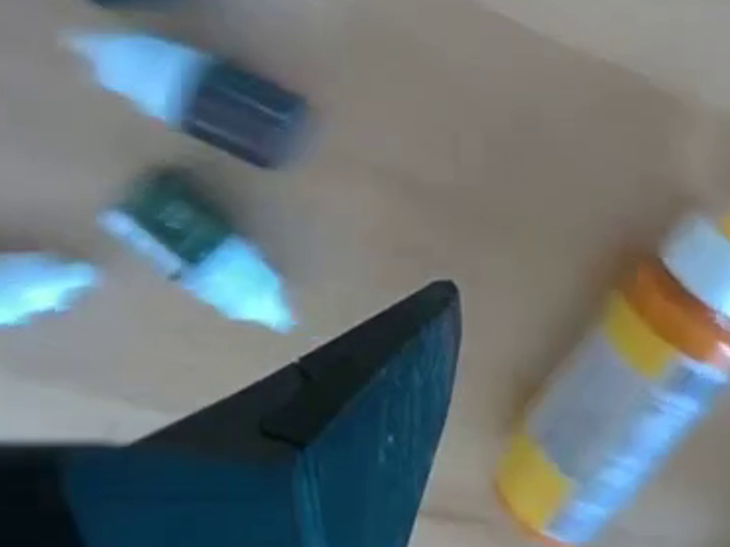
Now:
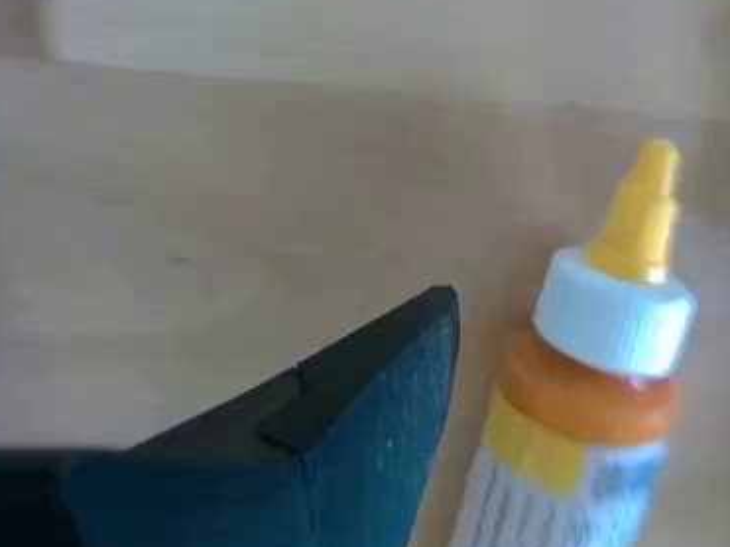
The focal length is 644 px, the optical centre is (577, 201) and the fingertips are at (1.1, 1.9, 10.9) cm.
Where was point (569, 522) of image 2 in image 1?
[646, 397]
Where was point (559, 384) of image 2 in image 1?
[671, 302]
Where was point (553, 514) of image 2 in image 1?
[633, 389]
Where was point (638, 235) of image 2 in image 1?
out of view
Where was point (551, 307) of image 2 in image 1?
[682, 249]
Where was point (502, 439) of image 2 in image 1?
[616, 327]
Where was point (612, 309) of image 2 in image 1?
[722, 265]
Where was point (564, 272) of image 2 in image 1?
[696, 227]
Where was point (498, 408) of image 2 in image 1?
[619, 306]
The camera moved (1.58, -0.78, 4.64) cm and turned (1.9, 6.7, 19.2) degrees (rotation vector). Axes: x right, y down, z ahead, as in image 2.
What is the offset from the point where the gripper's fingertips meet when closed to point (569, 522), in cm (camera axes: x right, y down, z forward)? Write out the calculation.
Same point in image 1: (646, 397)
Lens distortion: small
Corrected for the turn = (646, 397) rotated by (-1.9, -6.7, -19.2) degrees = (636, 397)
Parallax in y = 397 − 522 = -125 px
Pixels from centre = 397 − 201 = 196 px
Depth = (focal length × move down − pixels from centre × move ahead) ÷ parallax = (644 × (-0.78) − 196 × 4.64) ÷ (-125) = (-502.32 − 909.44) ÷ (-125) = -1411.76 ÷ (-125) = 11.3 cm
Right of the camera = (x − centre x) × depth ÷ focal length = (569 − 577) × 11.3 ÷ 644 = -0.1 cm
Down from the camera = (y − centre y) × depth ÷ focal length = (522 − 201) × 11.3 ÷ 644 = 5.6 cm
Offset = (right, down, depth) − fingertips = (-0.1, 5.6, 11.3) − (1.1, 1.9, 10.9) = (-1.2, 3.7, 0.4) cm
Would the fingertips close on that exact spot? no
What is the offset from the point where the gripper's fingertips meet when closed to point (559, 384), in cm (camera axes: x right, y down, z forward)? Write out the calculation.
Same point in image 1: (671, 302)
Lens distortion: small
Corrected for the turn = (671, 302) rotated by (-1.9, -6.7, -19.2) degrees = (628, 298)
Parallax in y = 298 − 384 = -86 px
Pixels from centre = 298 − 201 = 97 px
Depth = (focal length × move down − pixels from centre × move ahead) ÷ parallax = (644 × (-0.78) − 97 × 4.64) ÷ (-86) = (-502.32 − 450.08) ÷ (-86) = -952.4 ÷ (-86) = 11.1 cm
Right of the camera = (x − centre x) × depth ÷ focal length = (559 − 577) × 11.1 ÷ 644 = -0.3 cm
Down from the camera = (y − centre y) × depth ÷ focal length = (384 − 201) × 11.1 ÷ 644 = 3.2 cm
Offset = (right, down, depth) − fingertips = (-0.3, 3.2, 11.1) − (1.1, 1.9, 10.9) = (-1.4, 1.3, 0.2) cm
Would the fingertips close on that exact spot? maybe
